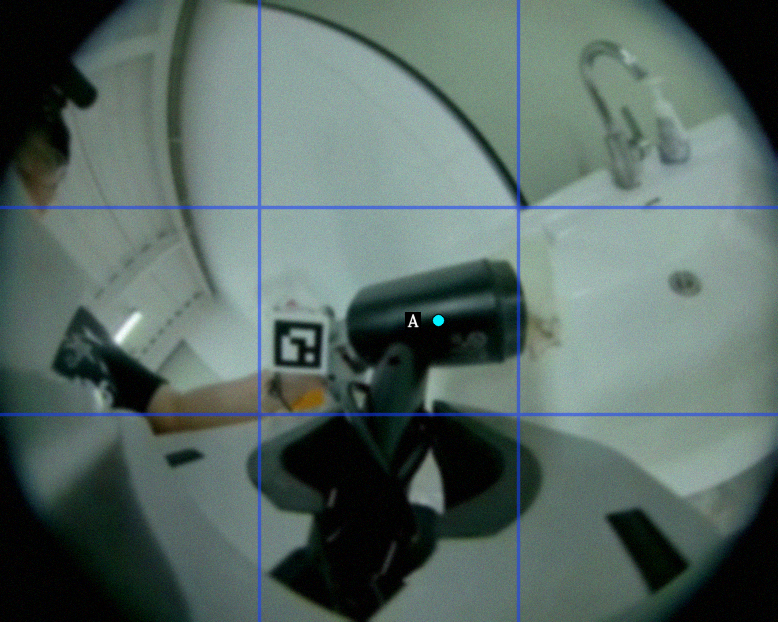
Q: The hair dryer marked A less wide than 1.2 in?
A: no
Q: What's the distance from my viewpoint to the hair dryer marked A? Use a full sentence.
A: The distance between the lens and the hair dryer marked A is 4 in.
